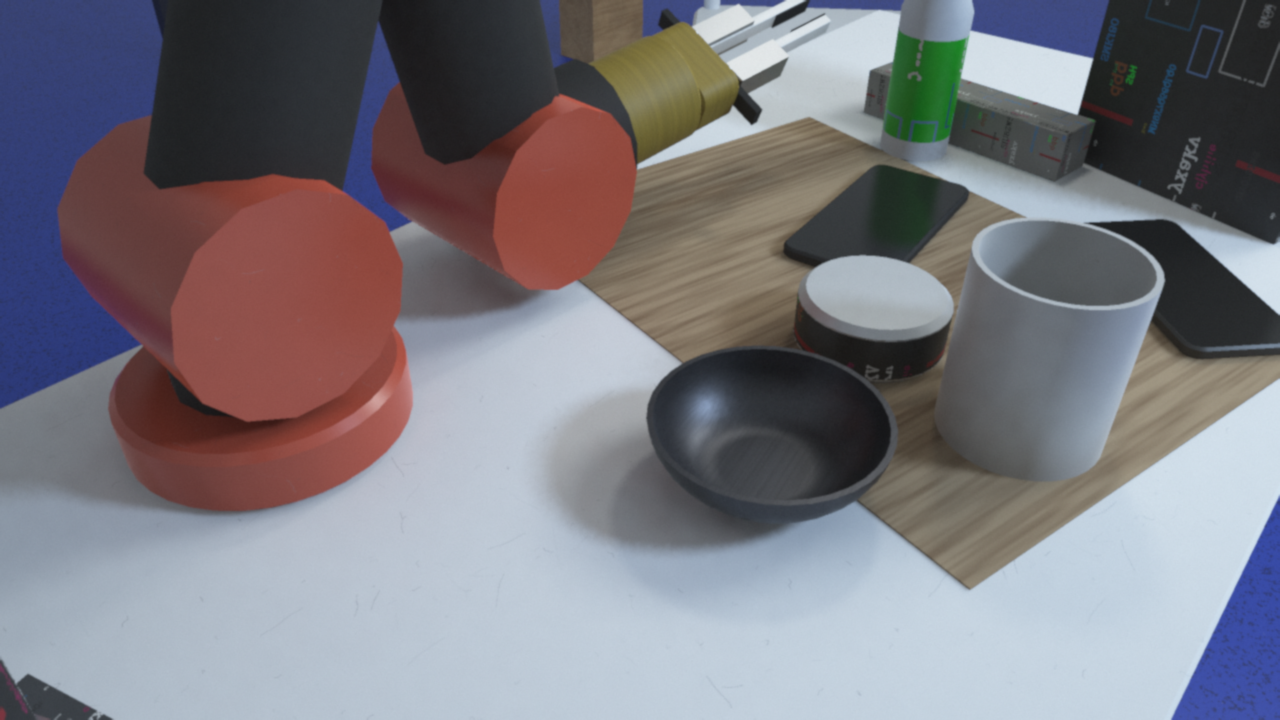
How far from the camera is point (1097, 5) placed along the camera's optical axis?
3348 mm

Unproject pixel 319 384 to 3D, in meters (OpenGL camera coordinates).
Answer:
(-0.146, -0.011, -0.453)

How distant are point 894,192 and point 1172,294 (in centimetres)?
19.4

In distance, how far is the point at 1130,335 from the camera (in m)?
0.435

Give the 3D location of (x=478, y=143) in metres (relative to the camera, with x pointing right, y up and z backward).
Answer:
(-0.085, 0.114, -0.526)

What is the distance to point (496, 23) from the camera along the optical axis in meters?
0.481

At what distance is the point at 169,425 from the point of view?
0.457 meters

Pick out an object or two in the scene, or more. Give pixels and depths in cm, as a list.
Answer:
- mug (1042, 354): 43.9 cm
- phone (878, 218): 67.7 cm

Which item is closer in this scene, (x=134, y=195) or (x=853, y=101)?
(x=134, y=195)

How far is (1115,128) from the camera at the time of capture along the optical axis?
0.739m

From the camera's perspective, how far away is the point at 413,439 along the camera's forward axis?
0.504 meters

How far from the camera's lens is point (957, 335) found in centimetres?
47.9

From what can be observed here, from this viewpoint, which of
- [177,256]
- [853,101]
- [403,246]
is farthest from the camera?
[853,101]

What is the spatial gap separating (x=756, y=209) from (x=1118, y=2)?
29.6 centimetres

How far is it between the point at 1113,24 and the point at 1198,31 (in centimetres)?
6.3

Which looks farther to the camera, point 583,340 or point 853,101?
point 853,101

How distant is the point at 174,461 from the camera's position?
442 mm

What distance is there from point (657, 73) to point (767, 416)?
0.759 feet
